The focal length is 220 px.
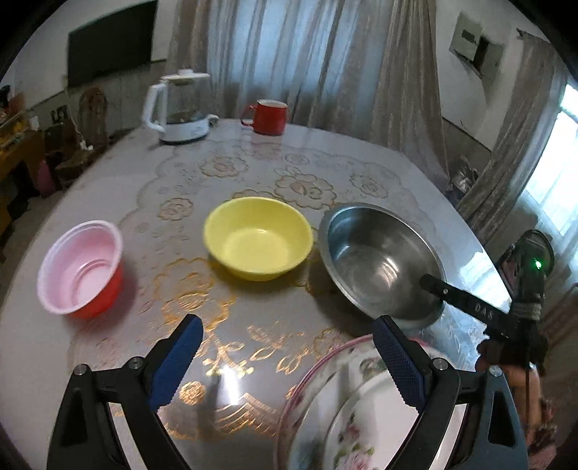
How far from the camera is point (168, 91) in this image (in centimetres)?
33.4

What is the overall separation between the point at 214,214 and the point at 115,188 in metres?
0.249

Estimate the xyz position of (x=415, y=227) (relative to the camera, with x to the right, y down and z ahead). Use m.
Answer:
(0.250, -0.049, 0.380)

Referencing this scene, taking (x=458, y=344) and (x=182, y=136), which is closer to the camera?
(x=458, y=344)

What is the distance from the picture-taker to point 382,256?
0.948ft

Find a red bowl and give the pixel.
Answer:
(81, 268)

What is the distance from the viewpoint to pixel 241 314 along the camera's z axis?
20.9 centimetres

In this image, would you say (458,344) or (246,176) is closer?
(458,344)

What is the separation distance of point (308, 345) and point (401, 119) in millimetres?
1757

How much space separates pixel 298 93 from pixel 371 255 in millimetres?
1604

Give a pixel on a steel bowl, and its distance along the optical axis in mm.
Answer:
(376, 257), 288 mm

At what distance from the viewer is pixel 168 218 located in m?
0.273

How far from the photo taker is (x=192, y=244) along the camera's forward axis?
253 millimetres

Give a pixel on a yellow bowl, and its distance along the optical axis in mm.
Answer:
(258, 239), 275 mm

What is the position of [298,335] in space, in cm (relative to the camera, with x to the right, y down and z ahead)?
(1.0, 8.1, 20.5)

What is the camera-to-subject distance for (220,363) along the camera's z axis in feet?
0.562

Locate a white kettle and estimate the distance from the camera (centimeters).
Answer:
[181,109], 38.6 centimeters

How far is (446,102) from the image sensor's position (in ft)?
4.607

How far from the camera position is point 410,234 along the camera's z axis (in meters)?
0.275

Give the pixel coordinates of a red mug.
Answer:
(269,116)

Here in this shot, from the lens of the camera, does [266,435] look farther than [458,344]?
No

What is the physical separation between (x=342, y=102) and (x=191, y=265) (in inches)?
66.62

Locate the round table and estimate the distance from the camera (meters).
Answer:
(361, 156), 0.572 meters
